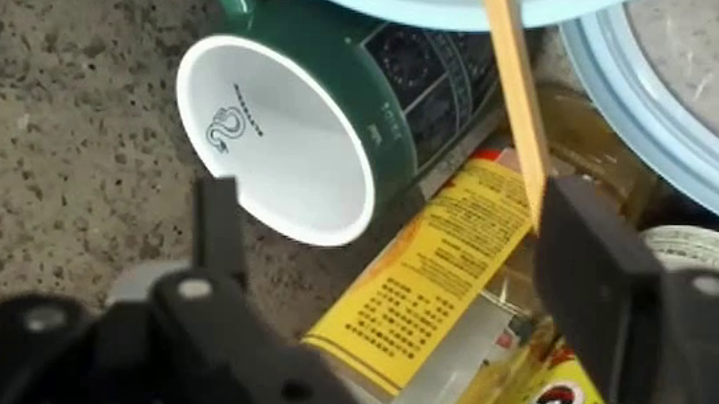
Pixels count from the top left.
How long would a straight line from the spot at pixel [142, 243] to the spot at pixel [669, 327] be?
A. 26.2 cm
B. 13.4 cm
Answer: A.
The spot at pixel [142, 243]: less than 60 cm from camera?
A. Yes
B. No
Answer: A.
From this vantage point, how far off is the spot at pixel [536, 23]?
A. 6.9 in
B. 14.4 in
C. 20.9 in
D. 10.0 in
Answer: D.
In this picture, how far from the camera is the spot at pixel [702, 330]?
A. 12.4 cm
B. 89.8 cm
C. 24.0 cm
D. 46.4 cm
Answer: A.
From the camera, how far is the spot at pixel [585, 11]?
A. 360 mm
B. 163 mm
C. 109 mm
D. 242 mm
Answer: D.
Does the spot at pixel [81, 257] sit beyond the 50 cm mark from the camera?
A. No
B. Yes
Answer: A.
